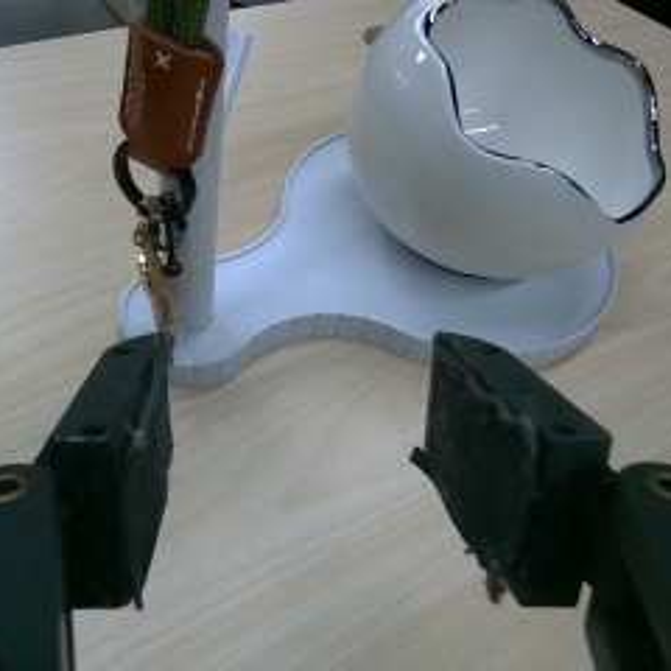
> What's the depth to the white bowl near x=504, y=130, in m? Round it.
0.30 m
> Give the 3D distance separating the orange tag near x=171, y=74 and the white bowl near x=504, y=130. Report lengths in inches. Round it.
9 in
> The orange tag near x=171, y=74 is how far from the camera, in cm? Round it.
14 cm
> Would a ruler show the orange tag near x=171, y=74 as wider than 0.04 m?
no
